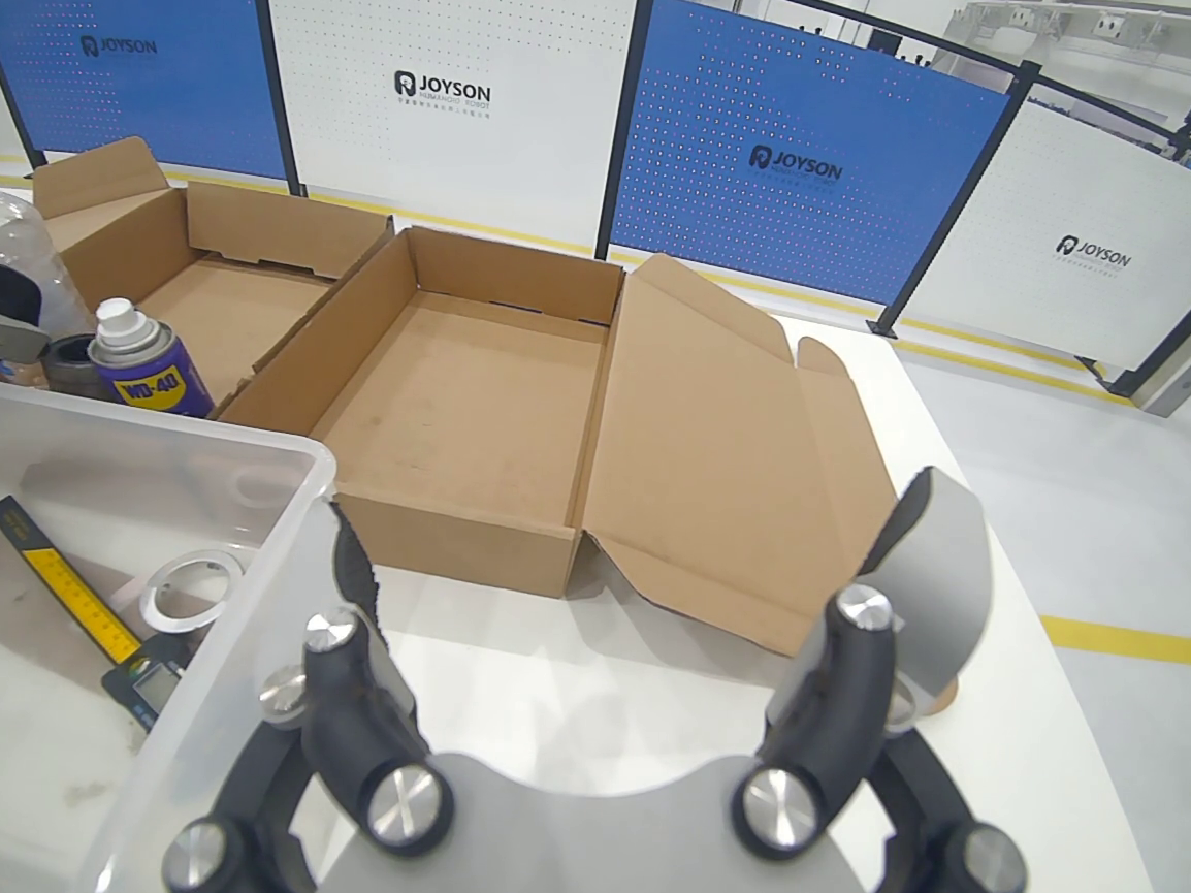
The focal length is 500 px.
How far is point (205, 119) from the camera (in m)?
2.07
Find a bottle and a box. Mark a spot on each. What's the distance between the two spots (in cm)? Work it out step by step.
Bottle: at (136, 353), depth ≈ 25.4 cm
Box: at (500, 403), depth ≈ 41.1 cm
Offset across the image ≈ 16.9 cm
Depth offset = 41.1 - 25.4 = 15.7 cm
Total distance = √(offset across the image² + depth offset²) = √(16.9² + 15.7²) = 23.1 cm
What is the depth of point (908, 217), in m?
2.08
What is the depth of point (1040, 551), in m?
1.51
